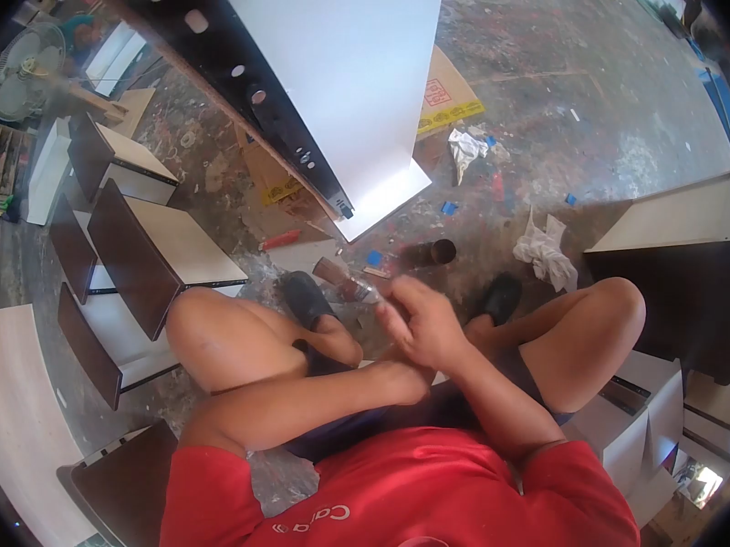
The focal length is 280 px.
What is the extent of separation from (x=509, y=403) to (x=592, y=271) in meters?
0.767

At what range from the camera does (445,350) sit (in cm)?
32.4

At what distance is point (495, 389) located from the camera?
0.327 meters

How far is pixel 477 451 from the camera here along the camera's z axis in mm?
310

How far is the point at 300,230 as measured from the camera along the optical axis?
31.89 inches

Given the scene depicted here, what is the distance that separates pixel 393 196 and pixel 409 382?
0.240 meters

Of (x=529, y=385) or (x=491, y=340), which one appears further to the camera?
(x=491, y=340)

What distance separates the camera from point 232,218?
847 mm

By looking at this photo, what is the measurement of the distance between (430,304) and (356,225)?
130 millimetres

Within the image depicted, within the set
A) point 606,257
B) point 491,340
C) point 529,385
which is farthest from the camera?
point 606,257

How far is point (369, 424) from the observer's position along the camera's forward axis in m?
0.432

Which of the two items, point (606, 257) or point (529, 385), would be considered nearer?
point (529, 385)

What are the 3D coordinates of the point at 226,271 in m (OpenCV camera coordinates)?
(-0.388, -0.003, 0.723)

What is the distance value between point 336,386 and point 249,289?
24.51 inches

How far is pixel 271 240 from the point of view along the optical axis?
2.702ft

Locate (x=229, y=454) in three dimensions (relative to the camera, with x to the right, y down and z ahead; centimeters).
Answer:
(-15.4, 20.8, 24.5)

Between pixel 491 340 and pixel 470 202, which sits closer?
pixel 491 340

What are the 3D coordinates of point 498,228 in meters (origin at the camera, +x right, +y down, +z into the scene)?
(0.403, -0.134, 0.771)

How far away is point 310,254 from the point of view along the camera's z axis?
0.824 meters

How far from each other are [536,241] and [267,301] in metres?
0.864

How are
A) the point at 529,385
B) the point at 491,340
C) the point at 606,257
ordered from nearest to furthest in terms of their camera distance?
1. the point at 529,385
2. the point at 491,340
3. the point at 606,257

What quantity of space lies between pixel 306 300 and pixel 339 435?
0.426 metres

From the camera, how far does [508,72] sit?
761mm
